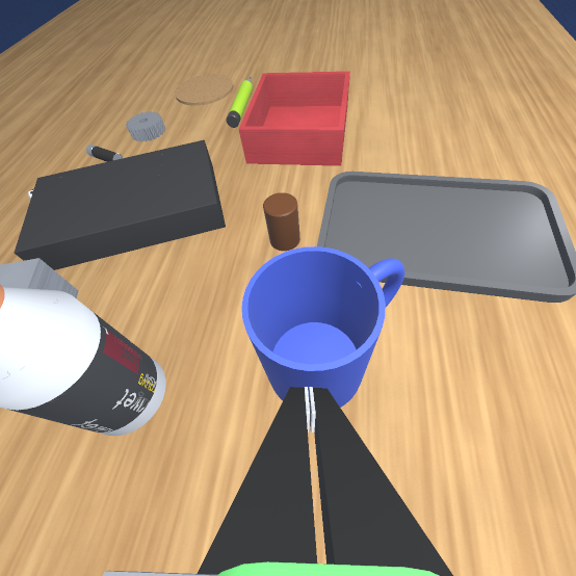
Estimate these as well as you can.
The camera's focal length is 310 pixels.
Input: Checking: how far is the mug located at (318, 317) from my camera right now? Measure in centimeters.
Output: 23 centimeters, roughly.
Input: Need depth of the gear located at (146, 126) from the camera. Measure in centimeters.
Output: Around 40 centimeters.
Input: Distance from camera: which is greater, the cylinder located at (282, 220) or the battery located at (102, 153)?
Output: The battery is farther.
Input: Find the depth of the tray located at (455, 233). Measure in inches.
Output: Depth: 11 inches.
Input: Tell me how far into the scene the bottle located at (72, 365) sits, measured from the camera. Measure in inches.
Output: About 6 inches.
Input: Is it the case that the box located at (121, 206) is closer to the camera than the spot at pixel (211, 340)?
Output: No.
